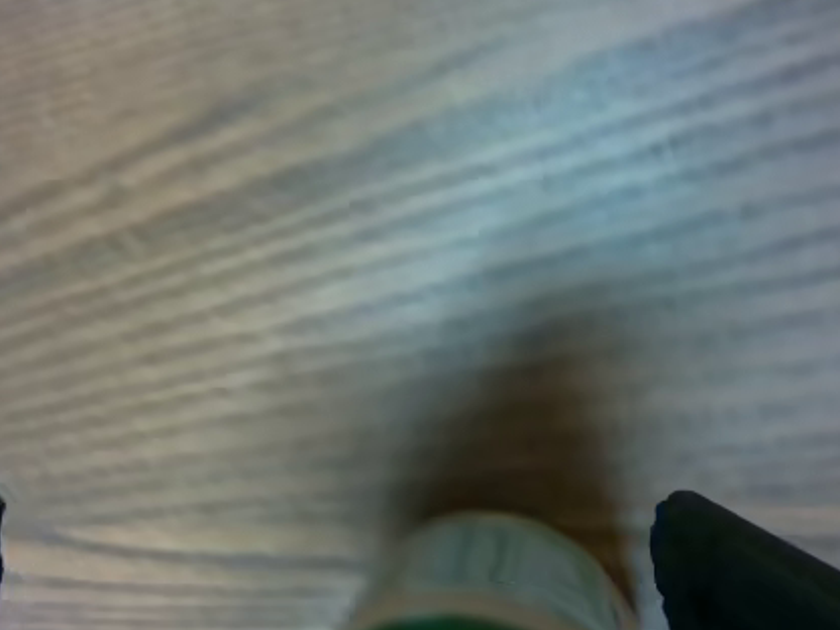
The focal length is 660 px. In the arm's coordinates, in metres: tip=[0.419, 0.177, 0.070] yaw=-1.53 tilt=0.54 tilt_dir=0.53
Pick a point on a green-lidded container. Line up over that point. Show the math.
Green-lidded container: at (491, 584)
Spot straight below the gripper: (425, 430)
Offset right in the picture ≈ 0.019 m
Offset up in the picture ≈ -0.018 m
Picture right, in the arm's axes = (cos(yaw), sin(yaw)) = (cos(-1.53), sin(-1.53)) = (0.041, -0.999)
Picture up, in the arm's axes = (-sin(yaw), cos(yaw)) = (0.999, 0.041)
Move = offset right × picture right + offset up × picture up = 0.019 × (0.041, -0.999) + (-0.018) × (0.999, 0.041) = (-0.017, -0.020) m
New position = tip + move = (0.419, 0.177) + (-0.017, -0.020) = (0.402, 0.157) m
Distance to move = √((-0.017)² + (-0.020)²) = 0.026 m
Lined up before the move (within 0.02 m)? 0.026 ≥ 0.02, so no
